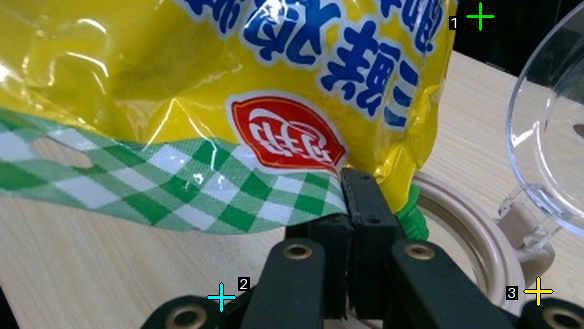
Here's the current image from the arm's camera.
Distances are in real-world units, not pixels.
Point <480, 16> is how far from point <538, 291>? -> The direct distance between point <538, 291> and point <480, 16> works out to 1.883 m.
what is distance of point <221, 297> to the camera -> Point <221, 297> is at a depth of 0.193 m.
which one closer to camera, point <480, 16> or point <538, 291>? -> The nearer to the camera, of point <480, 16> and point <538, 291>, is point <538, 291>.
